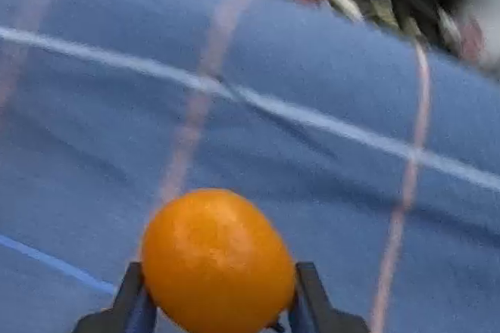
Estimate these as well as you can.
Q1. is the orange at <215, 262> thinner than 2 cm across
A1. no

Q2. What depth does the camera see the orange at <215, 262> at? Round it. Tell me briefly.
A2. It's roughly 10 cm from the lens.

